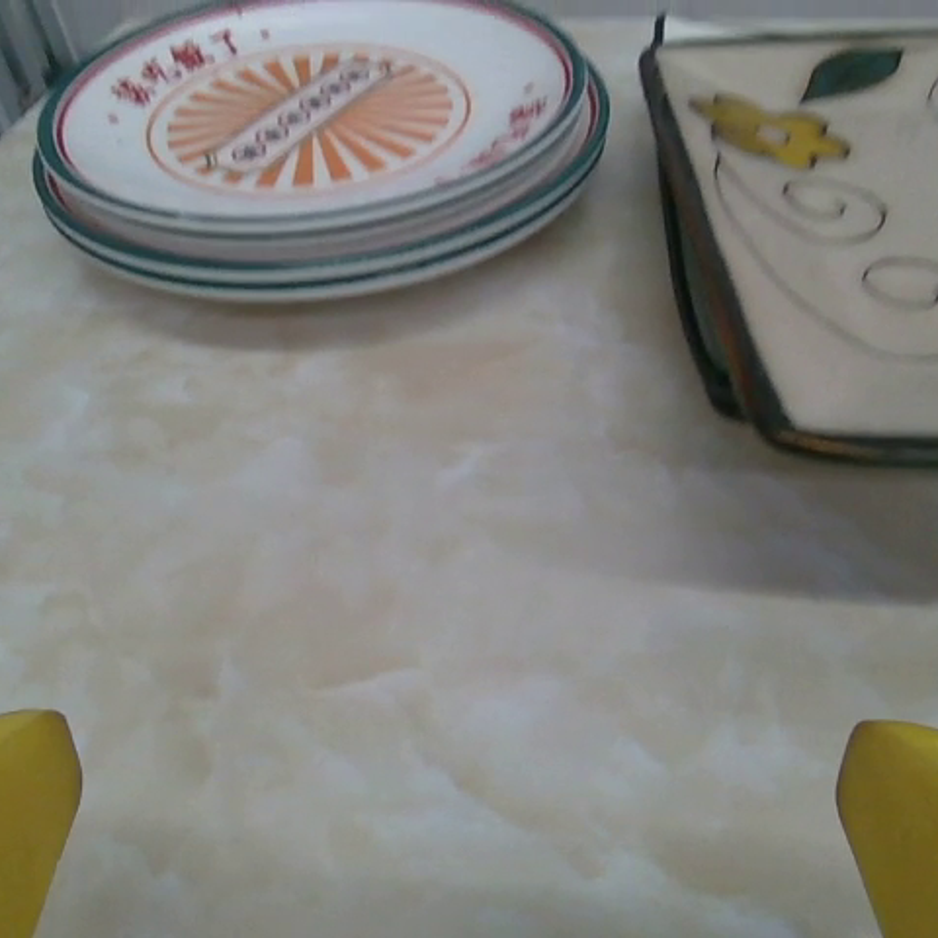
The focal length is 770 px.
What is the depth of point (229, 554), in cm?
18.6
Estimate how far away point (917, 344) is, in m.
0.16
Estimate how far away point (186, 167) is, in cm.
24.7
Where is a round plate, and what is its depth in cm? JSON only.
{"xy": [282, 116], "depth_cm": 26.8}
